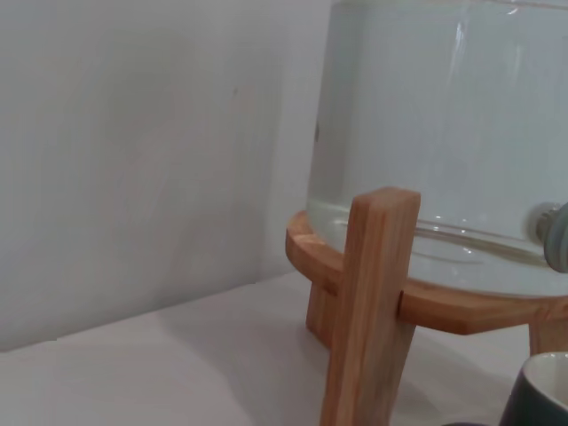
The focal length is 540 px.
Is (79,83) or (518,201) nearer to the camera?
(518,201)

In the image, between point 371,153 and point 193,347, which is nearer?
point 371,153

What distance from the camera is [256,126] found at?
43.8 cm

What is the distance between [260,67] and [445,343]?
253 mm

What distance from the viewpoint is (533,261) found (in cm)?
23.4

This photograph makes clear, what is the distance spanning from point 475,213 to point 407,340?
0.06 m

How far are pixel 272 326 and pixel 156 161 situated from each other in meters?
0.14

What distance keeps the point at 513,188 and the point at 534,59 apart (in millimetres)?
52

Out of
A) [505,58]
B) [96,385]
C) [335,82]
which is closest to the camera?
[505,58]

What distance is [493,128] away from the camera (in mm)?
223

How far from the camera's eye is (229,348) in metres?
0.36

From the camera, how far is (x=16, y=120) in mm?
307

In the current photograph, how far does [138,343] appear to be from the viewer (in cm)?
35.5

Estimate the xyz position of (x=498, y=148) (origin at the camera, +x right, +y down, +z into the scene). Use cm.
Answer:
(9.1, -2.8, 22.4)

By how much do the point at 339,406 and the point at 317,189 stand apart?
11.2cm

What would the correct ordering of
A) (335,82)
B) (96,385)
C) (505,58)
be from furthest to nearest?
(96,385)
(335,82)
(505,58)

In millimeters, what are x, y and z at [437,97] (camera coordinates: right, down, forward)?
(66, -49, 226)

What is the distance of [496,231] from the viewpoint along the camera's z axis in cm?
23.7

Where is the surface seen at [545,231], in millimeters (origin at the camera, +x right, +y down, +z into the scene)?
(109, 6, 222)

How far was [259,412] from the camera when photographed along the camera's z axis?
303 mm

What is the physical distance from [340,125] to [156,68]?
158mm

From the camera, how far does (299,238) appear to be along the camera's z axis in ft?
0.90

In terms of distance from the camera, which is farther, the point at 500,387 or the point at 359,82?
the point at 500,387
